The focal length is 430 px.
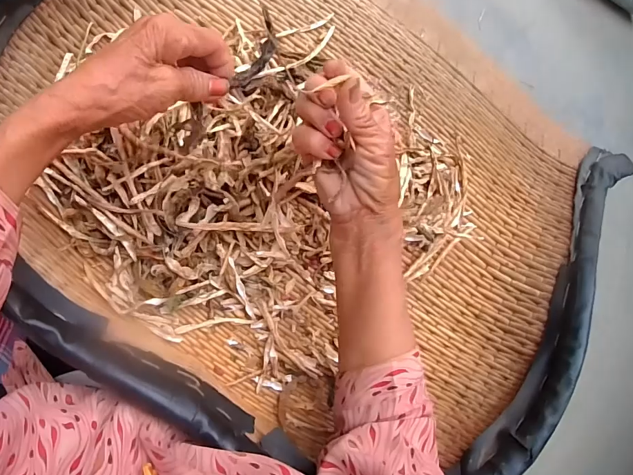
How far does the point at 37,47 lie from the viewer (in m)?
0.295

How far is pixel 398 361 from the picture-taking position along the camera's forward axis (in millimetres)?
332

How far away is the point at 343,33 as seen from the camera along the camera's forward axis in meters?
0.452

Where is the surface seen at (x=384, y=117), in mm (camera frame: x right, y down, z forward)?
(56, -90, 319)

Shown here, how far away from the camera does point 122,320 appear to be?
1.180 ft

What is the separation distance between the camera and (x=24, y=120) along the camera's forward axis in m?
0.183

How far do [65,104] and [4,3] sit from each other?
15.1 cm

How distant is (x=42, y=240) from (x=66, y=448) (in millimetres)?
201

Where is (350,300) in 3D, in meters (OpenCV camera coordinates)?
(0.029, 0.050, 0.337)

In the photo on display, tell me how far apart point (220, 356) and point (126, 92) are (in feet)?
0.954

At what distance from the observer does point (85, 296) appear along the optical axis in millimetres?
345

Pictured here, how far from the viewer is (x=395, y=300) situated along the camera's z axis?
33.4cm

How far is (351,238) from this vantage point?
1.065 feet

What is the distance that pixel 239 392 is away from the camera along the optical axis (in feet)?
1.354

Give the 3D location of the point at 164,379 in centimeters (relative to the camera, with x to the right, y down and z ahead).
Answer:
(-10.4, 10.6, 28.3)
